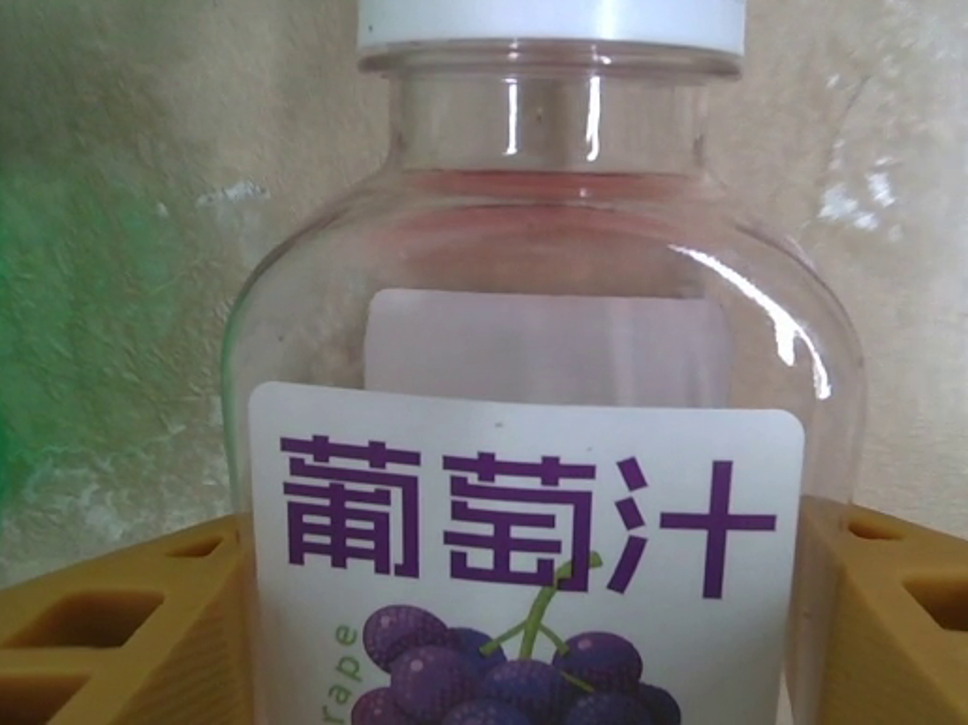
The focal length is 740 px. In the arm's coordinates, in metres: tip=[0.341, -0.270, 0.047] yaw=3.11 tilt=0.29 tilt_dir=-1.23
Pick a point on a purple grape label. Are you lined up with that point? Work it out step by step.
Purple grape label: at (476, 564)
Spot straight below the gripper: (523, 536)
Offset right in the picture: about -0.001 m
Offset up in the picture: about 0.013 m (measured parallel to the ground, though from here the point appears below the landing spot)
Picture right, in the arm's axes = (cos(yaw), sin(yaw)) = (cos(3.11), sin(3.11)) = (-1.000, 0.032)
Picture up, in the arm's axes = (-sin(yaw), cos(yaw)) = (-0.032, -1.000)
Move = offset right * picture right + offset up * picture up = -0.001 * (-1.000, 0.032) + 0.013 * (-0.032, -1.000) = (0.001, -0.013) m
Goal = tip + move = (0.341, -0.270) + (0.001, -0.013) = (0.342, -0.283) m
Distance to move = sqrt(0.001^2 + (-0.013)^2) = 0.013 m
Lined up (within 0.02 m)? 0.013 < 0.02, so yes
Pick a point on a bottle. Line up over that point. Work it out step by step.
Bottle: at (538, 391)
Spot straight below the gripper: (523, 536)
Offset right in the picture: about 0.003 m
Offset up in the picture: about 0.029 m
Picture right, in the arm's axes = (cos(yaw), sin(yaw)) = (cos(3.11), sin(3.11)) = (-1.000, 0.032)
Picture up, in the arm's axes = (-sin(yaw), cos(yaw)) = (-0.032, -1.000)
Move = offset right * picture right + offset up * picture up = 0.003 * (-1.000, 0.032) + 0.029 * (-0.032, -1.000) = (-0.004, -0.029) m
Goal = tip + move = (0.341, -0.270) + (-0.004, -0.029) = (0.337, -0.299) m
Distance to move = sqrt((-0.004)^2 + (-0.029)^2) = 0.029 m
Lined up before the move (within 0.02 m)? 0.029 >= 0.02, so no
